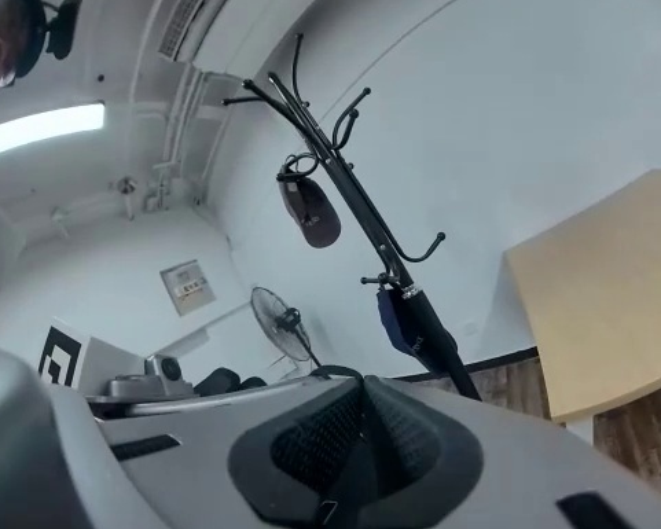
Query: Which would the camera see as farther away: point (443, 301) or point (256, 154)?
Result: point (256, 154)
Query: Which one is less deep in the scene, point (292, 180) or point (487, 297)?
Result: point (292, 180)
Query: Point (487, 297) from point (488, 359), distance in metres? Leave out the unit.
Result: 0.50
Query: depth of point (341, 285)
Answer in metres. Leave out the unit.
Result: 1.79
